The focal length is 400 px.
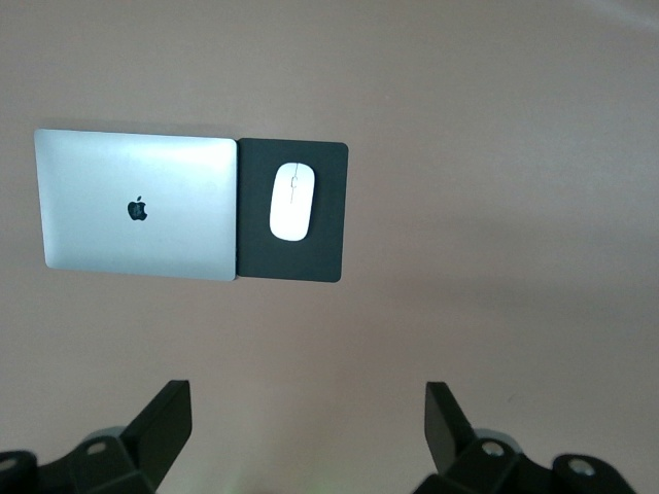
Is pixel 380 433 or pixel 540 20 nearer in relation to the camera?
pixel 540 20

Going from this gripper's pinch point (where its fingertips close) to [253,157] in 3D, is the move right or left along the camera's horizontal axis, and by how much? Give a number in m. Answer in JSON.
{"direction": "left", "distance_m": 0.105}

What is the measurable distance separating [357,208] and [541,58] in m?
0.325

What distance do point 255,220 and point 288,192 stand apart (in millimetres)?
69

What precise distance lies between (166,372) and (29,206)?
0.335 metres

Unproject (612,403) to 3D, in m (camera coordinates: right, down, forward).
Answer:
(0.449, 0.246, 0.636)

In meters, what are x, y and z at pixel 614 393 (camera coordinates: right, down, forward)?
(0.450, 0.228, 0.633)

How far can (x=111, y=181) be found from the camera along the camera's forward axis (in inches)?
23.24

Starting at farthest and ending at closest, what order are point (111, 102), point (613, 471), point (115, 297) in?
point (115, 297), point (111, 102), point (613, 471)

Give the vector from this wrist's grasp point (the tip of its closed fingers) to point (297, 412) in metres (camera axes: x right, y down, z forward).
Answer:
(-0.049, 0.205, 0.496)

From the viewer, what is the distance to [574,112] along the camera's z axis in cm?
55.5

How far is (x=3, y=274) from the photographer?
0.634 m

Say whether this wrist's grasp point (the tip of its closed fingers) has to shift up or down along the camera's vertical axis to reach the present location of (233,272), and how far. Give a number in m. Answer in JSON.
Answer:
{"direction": "up", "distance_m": 0.030}

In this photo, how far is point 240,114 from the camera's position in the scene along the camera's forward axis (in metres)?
0.573

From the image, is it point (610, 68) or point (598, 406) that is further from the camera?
point (598, 406)

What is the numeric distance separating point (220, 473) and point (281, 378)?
217 mm

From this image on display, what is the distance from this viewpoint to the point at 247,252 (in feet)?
2.006

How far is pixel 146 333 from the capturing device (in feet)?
2.114

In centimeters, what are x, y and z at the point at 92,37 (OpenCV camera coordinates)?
(-34.1, -30.4, 56.1)

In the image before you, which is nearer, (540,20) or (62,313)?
(540,20)

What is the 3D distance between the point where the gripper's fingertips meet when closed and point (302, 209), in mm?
434

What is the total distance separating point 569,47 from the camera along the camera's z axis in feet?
1.770

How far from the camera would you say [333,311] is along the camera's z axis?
624mm

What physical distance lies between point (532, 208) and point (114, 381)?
2.365 feet

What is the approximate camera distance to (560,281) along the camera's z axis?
60.2 cm

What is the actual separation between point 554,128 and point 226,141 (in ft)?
1.532

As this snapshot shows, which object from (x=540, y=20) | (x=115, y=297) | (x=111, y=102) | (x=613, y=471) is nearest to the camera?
(x=613, y=471)
